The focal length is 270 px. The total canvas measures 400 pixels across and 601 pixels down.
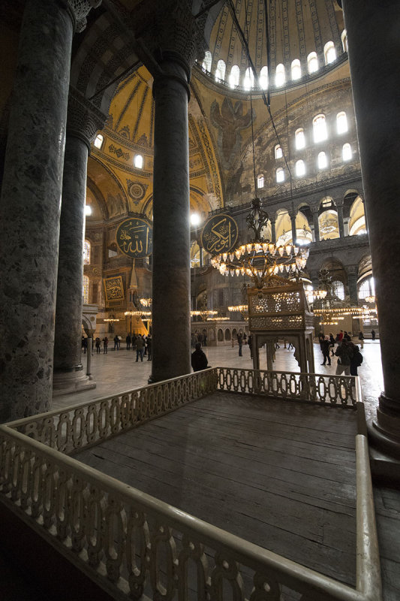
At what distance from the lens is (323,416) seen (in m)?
3.56

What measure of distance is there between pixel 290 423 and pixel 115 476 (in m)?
2.13

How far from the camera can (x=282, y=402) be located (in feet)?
14.1

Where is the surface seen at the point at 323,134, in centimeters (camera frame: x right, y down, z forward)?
(899, -1201, 1962)

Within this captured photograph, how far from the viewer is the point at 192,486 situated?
6.63ft

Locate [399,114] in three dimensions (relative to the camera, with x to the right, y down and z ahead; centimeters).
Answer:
(177, -165, 240)

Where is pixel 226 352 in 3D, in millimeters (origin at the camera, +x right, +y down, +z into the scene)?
(1292, 2566, 13305)

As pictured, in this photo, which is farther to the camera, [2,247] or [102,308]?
[102,308]

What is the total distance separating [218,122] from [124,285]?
14.2 metres

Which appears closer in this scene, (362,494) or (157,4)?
(362,494)

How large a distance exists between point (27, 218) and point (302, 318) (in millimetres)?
4885

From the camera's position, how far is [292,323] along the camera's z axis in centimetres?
563

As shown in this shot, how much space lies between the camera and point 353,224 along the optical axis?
26797 millimetres

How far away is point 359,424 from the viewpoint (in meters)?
2.49

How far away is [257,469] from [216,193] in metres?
22.2

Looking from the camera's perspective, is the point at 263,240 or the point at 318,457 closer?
the point at 318,457

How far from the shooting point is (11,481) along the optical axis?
1.95 m

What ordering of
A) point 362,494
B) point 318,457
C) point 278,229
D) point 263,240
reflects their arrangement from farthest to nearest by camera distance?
point 278,229, point 263,240, point 318,457, point 362,494

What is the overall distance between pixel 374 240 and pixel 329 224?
28.0 meters

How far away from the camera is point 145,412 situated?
11.4 feet

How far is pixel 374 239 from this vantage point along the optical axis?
2.54 meters

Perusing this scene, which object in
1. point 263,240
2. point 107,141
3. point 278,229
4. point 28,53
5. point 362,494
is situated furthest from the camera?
point 278,229

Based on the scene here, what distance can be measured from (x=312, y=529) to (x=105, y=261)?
77.9 feet
